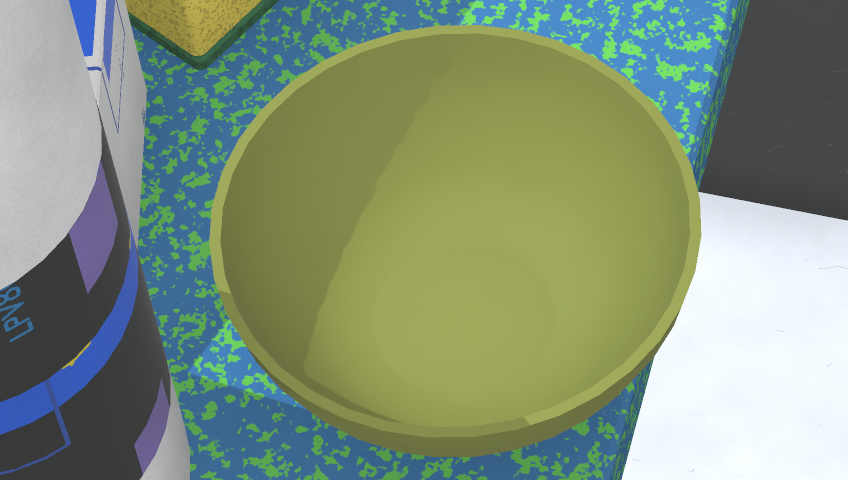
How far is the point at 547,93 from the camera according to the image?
784mm

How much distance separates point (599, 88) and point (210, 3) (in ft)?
0.41

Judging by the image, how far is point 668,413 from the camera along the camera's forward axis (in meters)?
1.49

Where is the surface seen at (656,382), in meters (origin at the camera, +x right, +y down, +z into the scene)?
(0.125, 0.077, 1.503)

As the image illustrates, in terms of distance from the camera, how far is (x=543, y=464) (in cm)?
76.1

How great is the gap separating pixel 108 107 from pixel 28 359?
0.14 m

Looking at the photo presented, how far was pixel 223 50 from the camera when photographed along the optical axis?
842mm

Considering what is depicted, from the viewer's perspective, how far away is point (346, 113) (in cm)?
78.6

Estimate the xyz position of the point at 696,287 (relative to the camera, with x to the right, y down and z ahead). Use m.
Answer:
(0.150, 0.026, 1.534)

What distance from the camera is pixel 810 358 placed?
4.939ft

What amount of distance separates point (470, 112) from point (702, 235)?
30.41 inches

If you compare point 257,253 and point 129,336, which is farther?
point 257,253

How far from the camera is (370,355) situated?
30.62 inches

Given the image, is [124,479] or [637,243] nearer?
[124,479]

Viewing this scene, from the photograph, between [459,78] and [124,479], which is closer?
[124,479]

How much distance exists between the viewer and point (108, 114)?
763 millimetres

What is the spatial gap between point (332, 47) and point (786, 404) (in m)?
0.70
